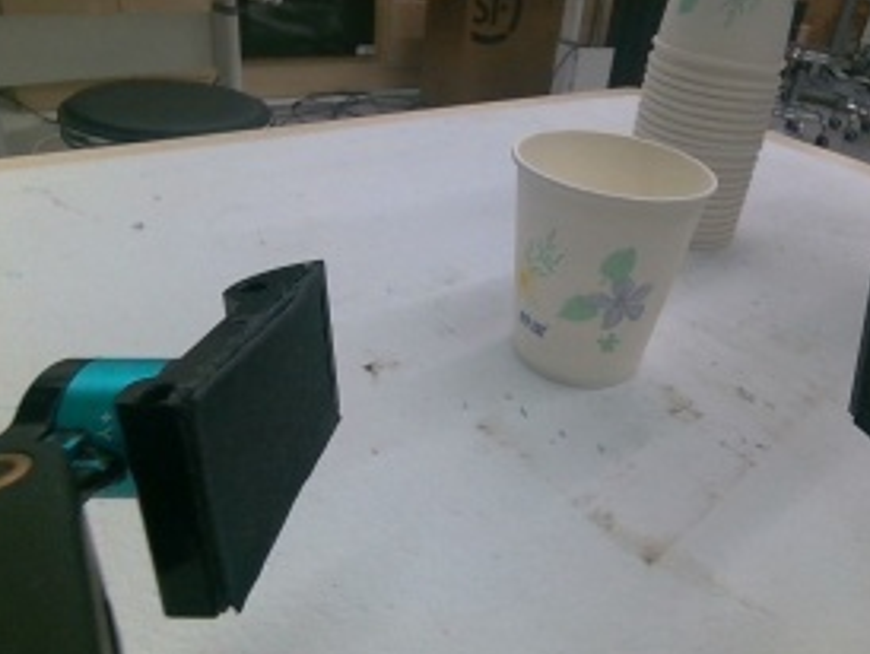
A gripper closing on the cup at pixel (601, 246) needs an opening of about 6.0 centimeters.
The length of the cup at pixel (601, 246) is about 9.8 centimeters.
The depth at the cup at pixel (601, 246) is 22.7 centimeters.
